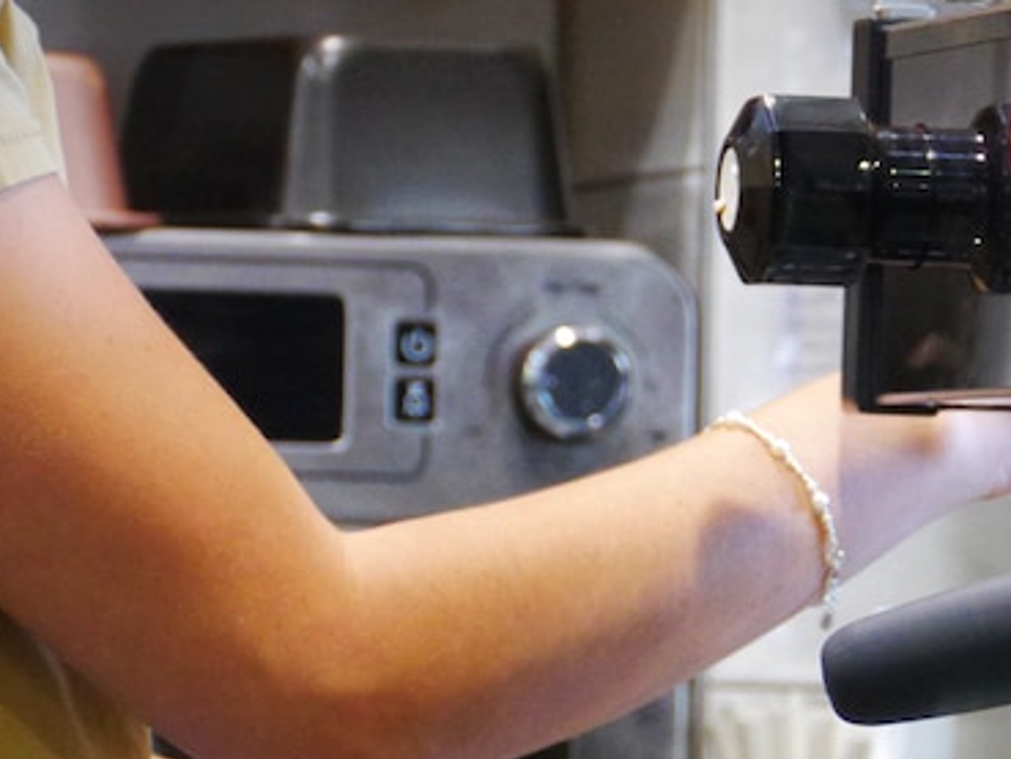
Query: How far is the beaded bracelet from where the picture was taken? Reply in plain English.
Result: Relative to the camera, the beaded bracelet sits at a depth of 5 feet.
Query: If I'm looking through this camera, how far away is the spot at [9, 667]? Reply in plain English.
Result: In camera coordinates, the spot at [9, 667] has a depth of 5 feet.
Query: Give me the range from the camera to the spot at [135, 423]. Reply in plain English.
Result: The z-distance from the camera to the spot at [135, 423] is 5 feet.
